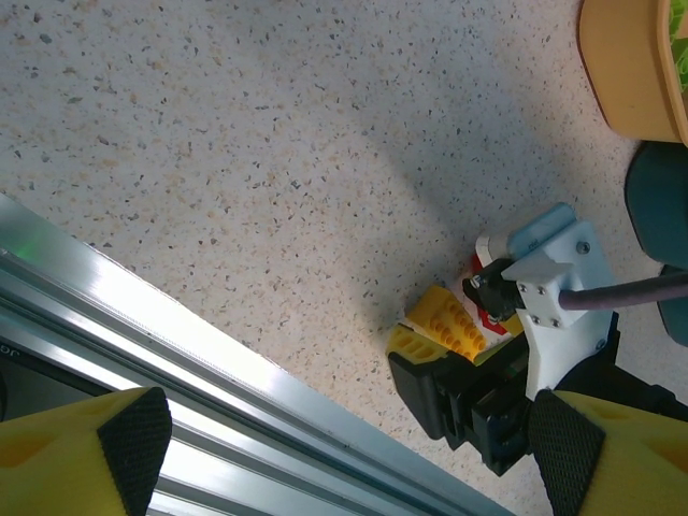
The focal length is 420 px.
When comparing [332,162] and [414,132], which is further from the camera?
[414,132]

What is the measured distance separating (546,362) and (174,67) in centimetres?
21.0

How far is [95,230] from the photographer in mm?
186

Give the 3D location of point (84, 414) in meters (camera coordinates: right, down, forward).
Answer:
(-0.047, 0.029, 0.075)

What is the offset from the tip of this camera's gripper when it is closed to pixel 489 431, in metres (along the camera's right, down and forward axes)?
(0.066, 0.046, 0.099)

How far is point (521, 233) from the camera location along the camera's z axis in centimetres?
17.1

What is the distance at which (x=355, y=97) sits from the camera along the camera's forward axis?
0.235 meters

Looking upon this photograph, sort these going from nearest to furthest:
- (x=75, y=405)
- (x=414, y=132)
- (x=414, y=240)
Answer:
(x=75, y=405) → (x=414, y=132) → (x=414, y=240)

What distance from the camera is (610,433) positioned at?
0.068 m

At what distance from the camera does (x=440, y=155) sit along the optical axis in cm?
27.5

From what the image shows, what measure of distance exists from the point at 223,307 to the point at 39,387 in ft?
0.284

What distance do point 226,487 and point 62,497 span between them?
0.222 metres

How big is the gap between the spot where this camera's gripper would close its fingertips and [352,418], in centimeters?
21.9

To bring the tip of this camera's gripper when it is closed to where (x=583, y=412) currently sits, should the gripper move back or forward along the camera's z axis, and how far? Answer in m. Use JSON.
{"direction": "back", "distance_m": 0.018}

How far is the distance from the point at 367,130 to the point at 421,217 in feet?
0.232

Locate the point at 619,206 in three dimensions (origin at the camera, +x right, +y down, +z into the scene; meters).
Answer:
(0.267, -0.049, 0.401)

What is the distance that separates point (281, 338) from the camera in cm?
24.7

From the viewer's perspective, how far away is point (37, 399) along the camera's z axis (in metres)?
0.183

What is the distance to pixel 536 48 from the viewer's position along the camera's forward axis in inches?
11.68

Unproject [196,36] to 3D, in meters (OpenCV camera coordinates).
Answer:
(-0.067, -0.100, 0.188)

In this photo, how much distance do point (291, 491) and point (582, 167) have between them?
34.4cm

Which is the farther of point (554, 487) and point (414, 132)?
point (414, 132)

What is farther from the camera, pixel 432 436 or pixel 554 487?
pixel 432 436

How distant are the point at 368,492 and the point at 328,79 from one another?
297 millimetres

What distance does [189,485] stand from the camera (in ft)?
0.790

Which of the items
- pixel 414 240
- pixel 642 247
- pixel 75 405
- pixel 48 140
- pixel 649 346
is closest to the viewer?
pixel 75 405

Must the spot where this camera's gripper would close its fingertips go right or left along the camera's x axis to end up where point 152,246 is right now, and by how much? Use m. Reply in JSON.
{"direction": "left", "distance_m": 0.093}
